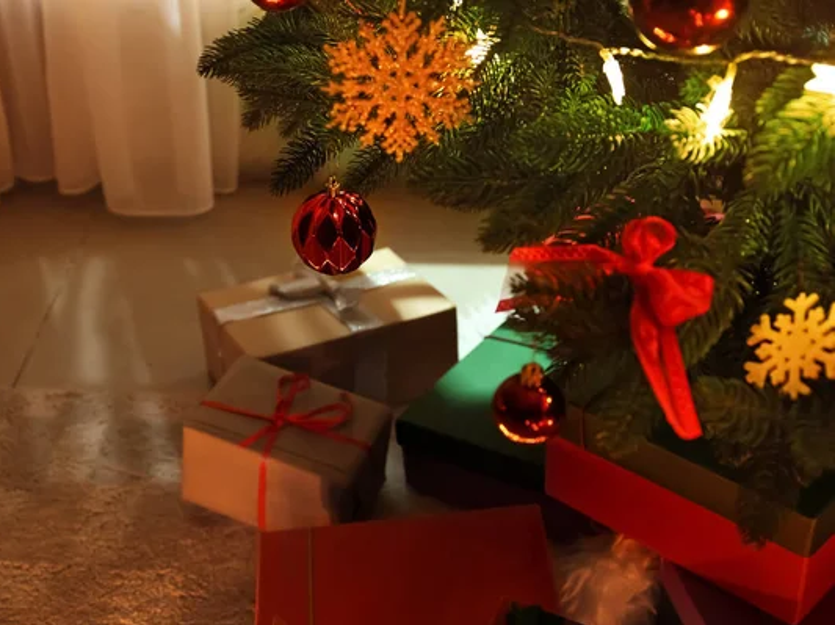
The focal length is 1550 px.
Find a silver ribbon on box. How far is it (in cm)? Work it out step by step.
Position in the image: (320, 295)
Opposite edges: (215, 312), (415, 276)
Apparent span = √((415 - 215)² + (312 - 276)²) = 203 px
Physical span ≈ 21.3 cm
Depth = focal length · physical span / apparent span = 1550 · 21.3 / 203 = 162.6 cm
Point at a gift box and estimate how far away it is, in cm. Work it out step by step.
Position in the image: (337, 329)
Opposite edges: (202, 320), (456, 335)
Apparent span = √((456 - 202)² + (335 - 320)²) = 254 px
Physical span ≈ 26.4 cm
Depth = focal length · physical span / apparent span = 1550 · 26.4 / 254 = 161.1 cm
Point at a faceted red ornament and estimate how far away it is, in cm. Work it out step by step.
Position in the image: (334, 231)
Opposite edges: (331, 274), (334, 179)
Apparent span = √((334 - 331)² + (274 - 179)²) = 95 px
Physical span ≈ 8.0 cm
Depth = focal length · physical span / apparent span = 1550 · 8.0 / 95 = 130.5 cm
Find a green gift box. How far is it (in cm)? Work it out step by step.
Position in the image: (472, 431)
Opposite edges: (455, 505), (502, 325)
Apparent span = √((502 - 455)² + (505 - 325)²) = 186 px
Physical span ≈ 17.4 cm
Depth = focal length · physical span / apparent span = 1550 · 17.4 / 186 = 145.0 cm
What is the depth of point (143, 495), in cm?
153.3
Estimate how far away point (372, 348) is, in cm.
159.9
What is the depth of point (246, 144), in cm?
213.3
